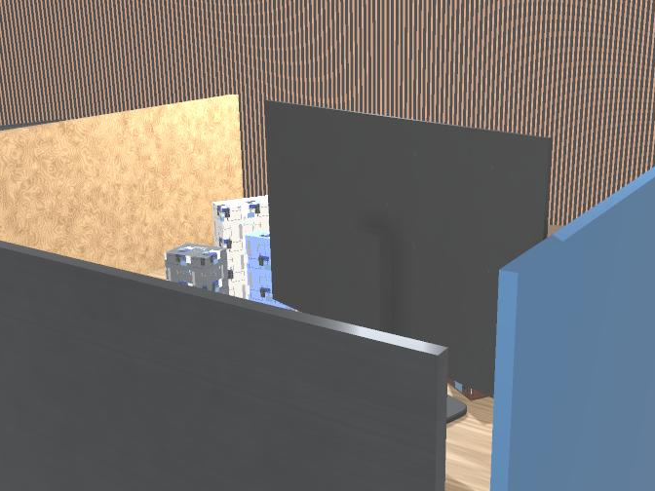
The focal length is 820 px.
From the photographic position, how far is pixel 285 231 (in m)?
1.374

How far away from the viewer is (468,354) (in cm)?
109.3

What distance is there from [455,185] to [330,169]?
0.253 meters

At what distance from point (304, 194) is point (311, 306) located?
188 millimetres

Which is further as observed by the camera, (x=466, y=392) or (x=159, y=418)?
(x=466, y=392)

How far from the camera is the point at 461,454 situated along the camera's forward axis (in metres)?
1.122

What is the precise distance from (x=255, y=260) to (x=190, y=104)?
1.767 ft

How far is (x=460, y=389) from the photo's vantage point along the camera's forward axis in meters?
1.292

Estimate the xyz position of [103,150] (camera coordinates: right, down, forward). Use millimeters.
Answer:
(-474, -201, 1736)

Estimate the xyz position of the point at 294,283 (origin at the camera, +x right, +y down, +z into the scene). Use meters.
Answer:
(-0.055, 0.065, 1.382)

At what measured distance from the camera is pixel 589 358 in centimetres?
108.1

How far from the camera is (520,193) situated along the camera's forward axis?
972 mm

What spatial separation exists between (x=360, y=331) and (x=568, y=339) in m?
0.344

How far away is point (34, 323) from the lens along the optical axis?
1.062 meters

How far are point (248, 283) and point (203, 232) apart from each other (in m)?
0.472

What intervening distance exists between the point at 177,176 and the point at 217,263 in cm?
46.7

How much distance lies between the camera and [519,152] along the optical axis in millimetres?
963

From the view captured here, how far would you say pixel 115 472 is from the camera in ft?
3.414

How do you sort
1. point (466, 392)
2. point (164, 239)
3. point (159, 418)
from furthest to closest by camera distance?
1. point (164, 239)
2. point (466, 392)
3. point (159, 418)

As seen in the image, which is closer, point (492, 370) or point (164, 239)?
point (492, 370)

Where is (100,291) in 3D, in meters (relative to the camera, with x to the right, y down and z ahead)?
(-0.267, 0.054, 0.965)

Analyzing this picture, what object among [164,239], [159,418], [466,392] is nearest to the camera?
[159,418]
